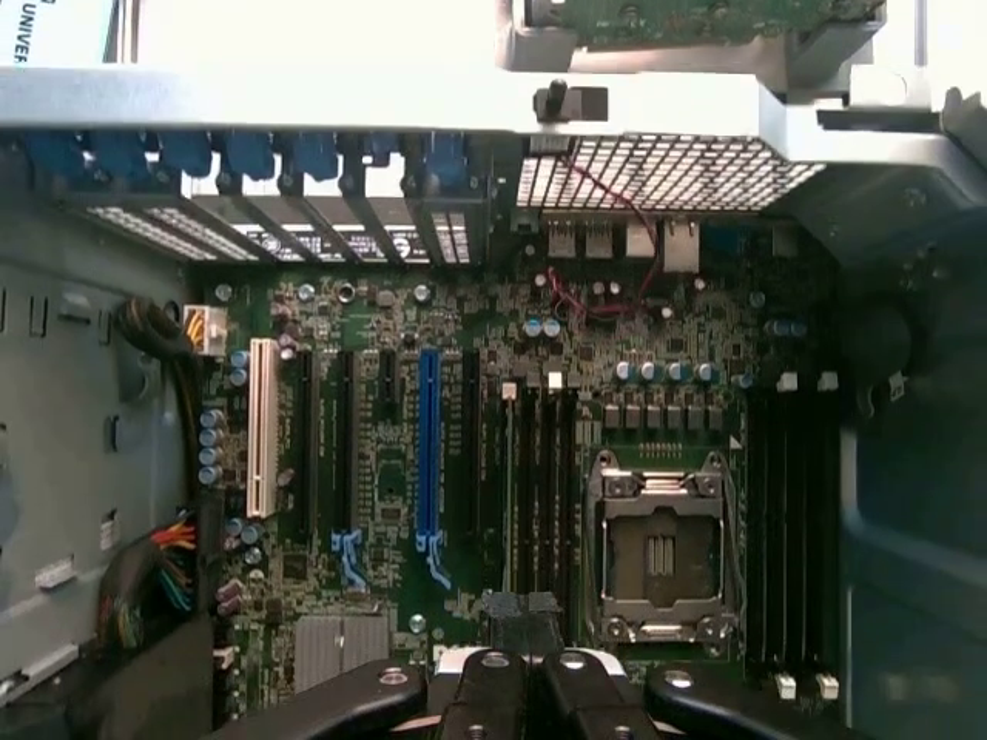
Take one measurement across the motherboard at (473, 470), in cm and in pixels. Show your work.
Real size ≈ 26.7 cm
Opposite edges: (222, 491), (745, 448)
Size in the image = √((745 - 222)² + (491 - 448)²) = 525 px
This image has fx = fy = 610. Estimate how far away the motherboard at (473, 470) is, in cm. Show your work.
Distance from the camera = focal length · real size / size in the image = 610 · 26.7 / 525 = 31.0 cm
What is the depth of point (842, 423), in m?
0.31
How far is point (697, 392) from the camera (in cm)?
31.1
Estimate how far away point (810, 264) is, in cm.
31.6
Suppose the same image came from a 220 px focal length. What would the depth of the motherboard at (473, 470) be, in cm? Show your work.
Distance from the camera = focal length · real size / size in the image = 220 · 26.7 / 525 = 11.2 cm
